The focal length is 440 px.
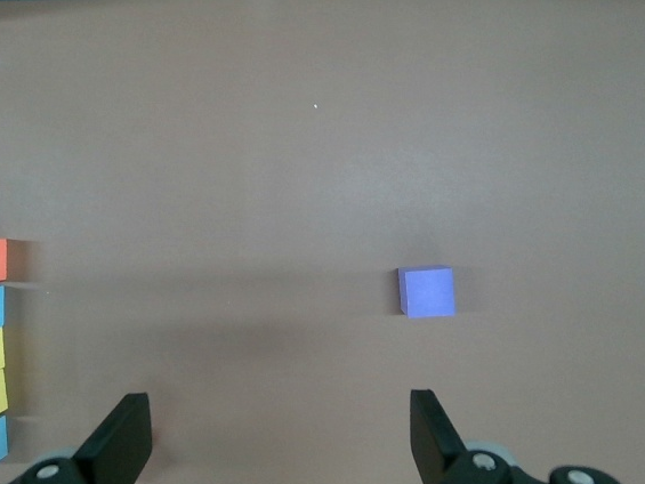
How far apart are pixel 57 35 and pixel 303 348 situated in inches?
22.31

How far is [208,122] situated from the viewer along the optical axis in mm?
613

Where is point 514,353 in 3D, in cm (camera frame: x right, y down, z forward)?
(26.7, 15.5, 62.2)

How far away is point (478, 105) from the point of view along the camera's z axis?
606 millimetres

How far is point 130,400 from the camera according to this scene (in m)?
0.143

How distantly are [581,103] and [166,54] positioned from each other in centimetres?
57.6

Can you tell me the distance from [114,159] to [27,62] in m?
0.189

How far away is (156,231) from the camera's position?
62.2cm

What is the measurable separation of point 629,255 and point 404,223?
0.310 meters

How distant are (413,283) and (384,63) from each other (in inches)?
11.92

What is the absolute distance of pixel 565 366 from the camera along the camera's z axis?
62.2 centimetres

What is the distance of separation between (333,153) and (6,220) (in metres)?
0.485

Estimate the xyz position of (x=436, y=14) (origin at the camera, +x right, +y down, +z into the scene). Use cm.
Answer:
(15.6, -31.1, 60.0)

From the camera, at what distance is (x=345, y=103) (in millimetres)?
609

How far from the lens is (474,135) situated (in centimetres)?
60.8

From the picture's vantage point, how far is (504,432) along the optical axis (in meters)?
0.628

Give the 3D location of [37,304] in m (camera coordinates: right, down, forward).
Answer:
(-0.417, 0.091, 0.630)

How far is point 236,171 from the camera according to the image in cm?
61.6
